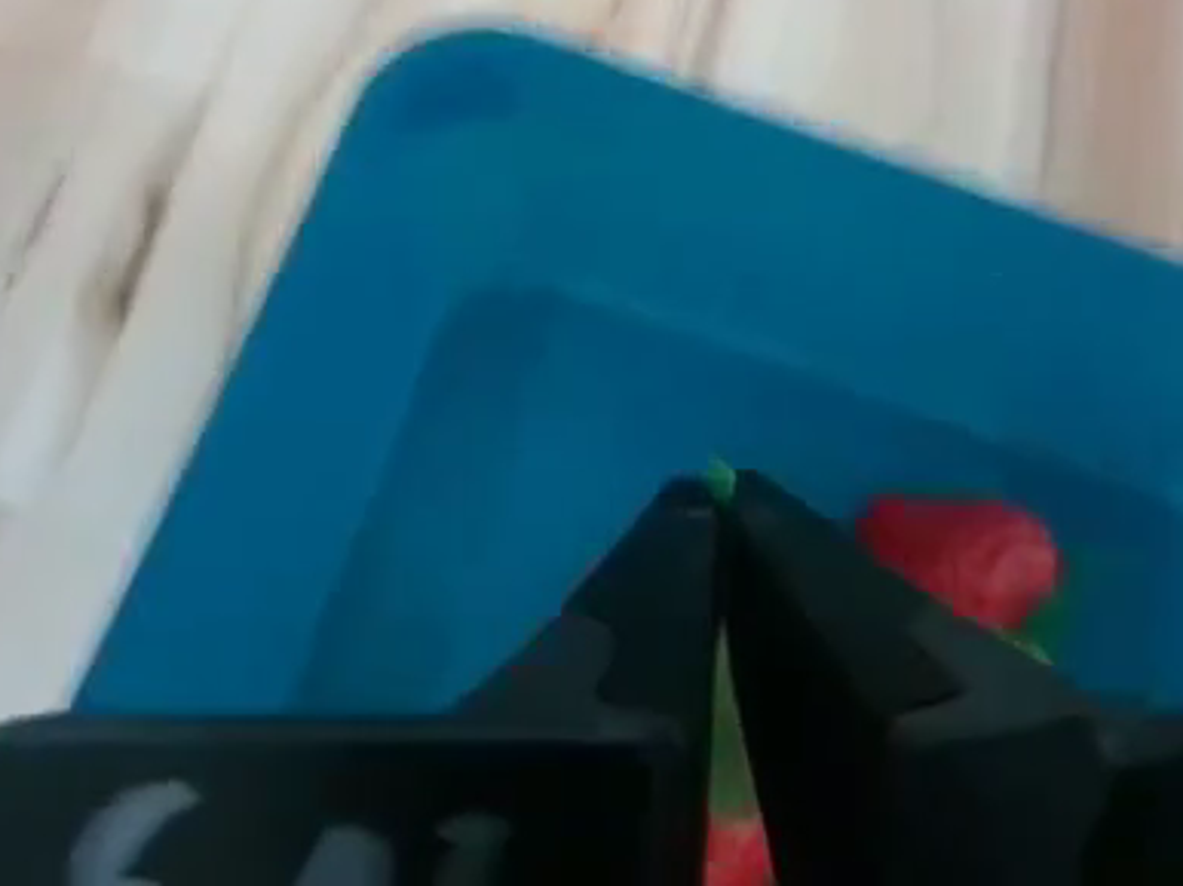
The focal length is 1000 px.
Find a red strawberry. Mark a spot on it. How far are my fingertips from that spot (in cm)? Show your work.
Where the fingertips would meet: pixel (712, 517), depth ≈ 11.0 cm
Red strawberry: pixel (966, 547), depth ≈ 16.4 cm
Forward = object depth - fingertip depth = 16.4 - 11.0 = 5.4 cm
Right of the fingertips ≈ 4.7 cm
Down from the fingertips ≈ 1.5 cm
Total distance = √(forward² + right² + down²) = √(5.4² + 4.7² + 1.5²) = 7.3 cm
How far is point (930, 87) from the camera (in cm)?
22.9
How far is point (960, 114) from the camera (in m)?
0.227
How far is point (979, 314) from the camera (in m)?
0.168
